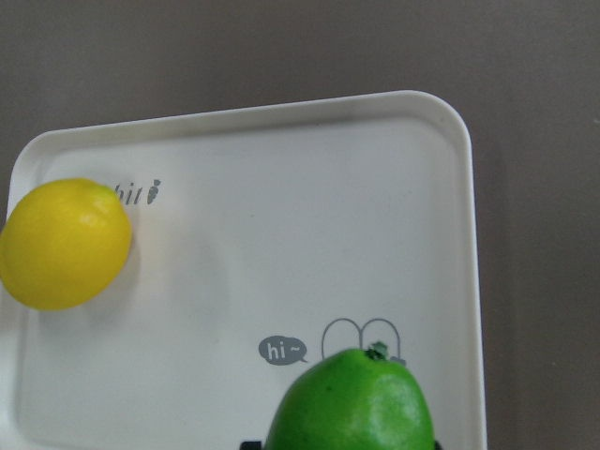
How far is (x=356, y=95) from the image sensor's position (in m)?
0.256

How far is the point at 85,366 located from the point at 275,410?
0.434 feet

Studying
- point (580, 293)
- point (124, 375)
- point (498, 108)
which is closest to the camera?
point (580, 293)

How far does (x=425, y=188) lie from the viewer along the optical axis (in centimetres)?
23.5

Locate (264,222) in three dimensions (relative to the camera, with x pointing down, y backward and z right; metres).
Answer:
(-0.001, -0.260, -0.022)

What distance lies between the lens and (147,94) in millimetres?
300

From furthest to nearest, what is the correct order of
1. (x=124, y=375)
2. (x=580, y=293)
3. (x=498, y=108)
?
(x=124, y=375) > (x=498, y=108) > (x=580, y=293)

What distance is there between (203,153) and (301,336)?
5.13 inches

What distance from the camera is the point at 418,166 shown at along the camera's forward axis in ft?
0.781

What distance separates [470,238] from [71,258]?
0.212 m

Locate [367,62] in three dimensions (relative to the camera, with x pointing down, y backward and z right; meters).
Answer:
(-0.095, -0.257, 0.039)

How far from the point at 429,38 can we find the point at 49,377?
0.322 meters

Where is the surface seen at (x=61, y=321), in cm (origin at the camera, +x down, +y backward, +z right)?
(6.6, -29.2, -16.2)

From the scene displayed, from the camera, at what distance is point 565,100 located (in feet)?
0.729

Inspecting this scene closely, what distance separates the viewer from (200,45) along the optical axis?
29.3cm

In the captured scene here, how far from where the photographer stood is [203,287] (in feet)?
0.872

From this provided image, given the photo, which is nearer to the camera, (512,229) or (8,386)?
(512,229)

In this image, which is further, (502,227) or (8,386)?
(8,386)

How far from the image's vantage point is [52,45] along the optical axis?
333mm

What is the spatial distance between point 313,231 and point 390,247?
1.76 inches

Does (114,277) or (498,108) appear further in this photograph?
(114,277)

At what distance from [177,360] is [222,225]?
0.086 meters

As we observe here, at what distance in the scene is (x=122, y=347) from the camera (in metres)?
0.276
